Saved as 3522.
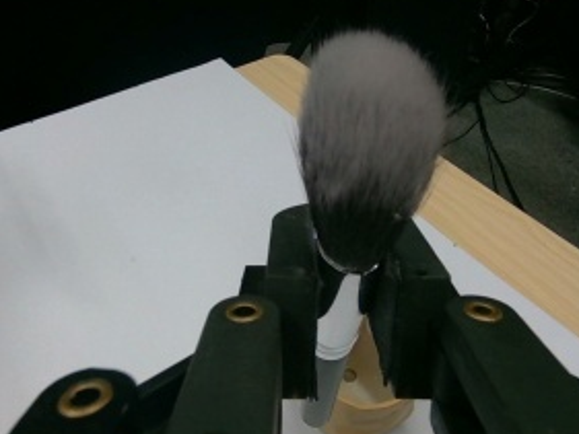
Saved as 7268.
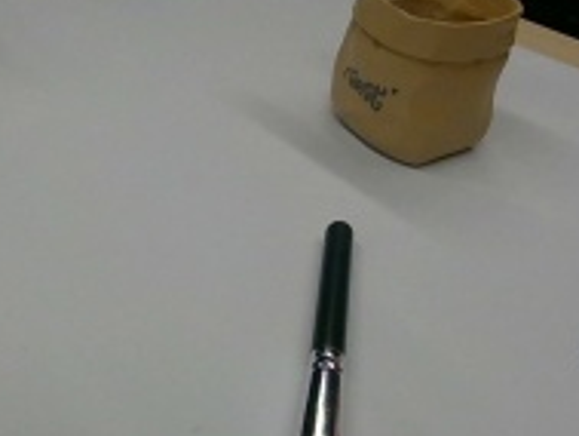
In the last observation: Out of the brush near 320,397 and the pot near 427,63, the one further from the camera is the pot.
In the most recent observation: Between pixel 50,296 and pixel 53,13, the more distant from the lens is pixel 53,13.
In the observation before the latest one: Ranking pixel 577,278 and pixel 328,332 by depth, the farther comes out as pixel 577,278.
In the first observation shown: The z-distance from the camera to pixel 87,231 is 398 mm.
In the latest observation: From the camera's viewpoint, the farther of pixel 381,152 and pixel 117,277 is pixel 381,152.
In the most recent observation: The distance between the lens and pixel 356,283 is 275 mm.
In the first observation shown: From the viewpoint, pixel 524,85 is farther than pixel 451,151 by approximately 260 mm.
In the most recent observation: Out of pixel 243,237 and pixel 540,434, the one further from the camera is pixel 243,237.
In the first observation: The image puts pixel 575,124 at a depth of 1576 mm.
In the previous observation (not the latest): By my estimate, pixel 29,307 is 346 mm from the camera.
